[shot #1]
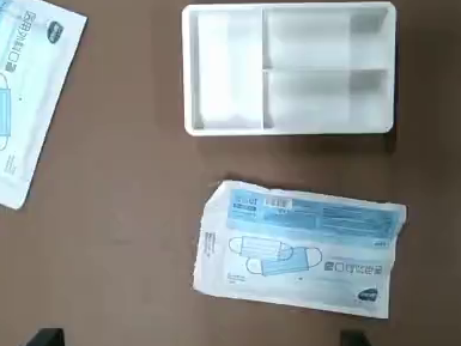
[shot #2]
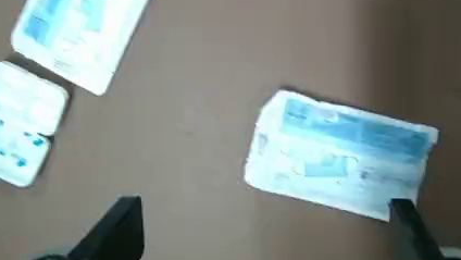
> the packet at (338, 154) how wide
14.3 centimetres
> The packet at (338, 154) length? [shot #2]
24.3 centimetres
